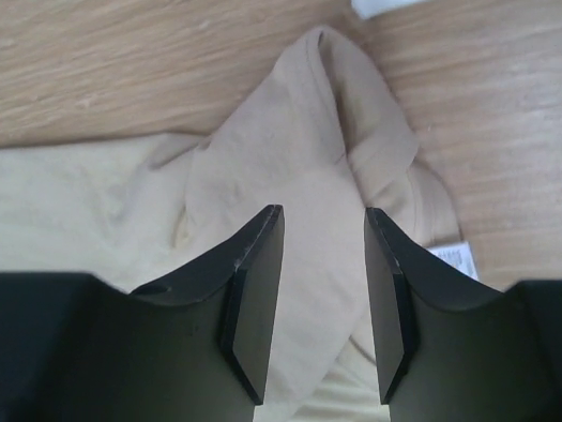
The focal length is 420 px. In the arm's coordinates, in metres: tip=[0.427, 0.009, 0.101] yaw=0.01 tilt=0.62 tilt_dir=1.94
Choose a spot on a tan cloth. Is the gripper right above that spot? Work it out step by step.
Tan cloth: pixel (319, 144)
Going straight down, the gripper lands at: (356, 162)
Offset right in the image: about -0.018 m
Offset up in the image: about 0.009 m
Image right, in the arm's axes = (cos(yaw), sin(yaw)) = (cos(0.01), sin(0.01)) = (1.000, 0.010)
Image up, in the arm's axes = (-sin(yaw), cos(yaw)) = (-0.010, 1.000)
Move = offset right * image right + offset up * image up = -0.018 * (1.000, 0.010) + 0.009 * (-0.010, 1.000) = (-0.018, 0.009) m
New position = tip + move = (0.427, 0.009) + (-0.018, 0.009) = (0.409, 0.018) m
Distance to move = sqrt((-0.018)^2 + 0.009^2) = 0.02012 m
Lined up (within 0.02 m)? 0.02012 >= 0.02, so no
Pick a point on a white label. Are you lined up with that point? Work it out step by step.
White label: pixel (457, 255)
Going straight down, the gripper lands at: (356, 162)
Offset right in the image: about 0.054 m
Offset up in the image: about -0.051 m
Image right, in the arm's axes = (cos(yaw), sin(yaw)) = (cos(0.01), sin(0.01)) = (1.000, 0.010)
Image up, in the arm's axes = (-sin(yaw), cos(yaw)) = (-0.010, 1.000)
Move = offset right * image right + offset up * image up = 0.054 * (1.000, 0.010) + (-0.051) * (-0.010, 1.000) = (0.055, -0.050) m
New position = tip + move = (0.427, 0.009) + (0.055, -0.050) = (0.482, -0.041) m
Distance to move = sqrt(0.055^2 + (-0.050)^2) = 0.074 m
Lined up (within 0.02 m)? 0.074 >= 0.02, so no
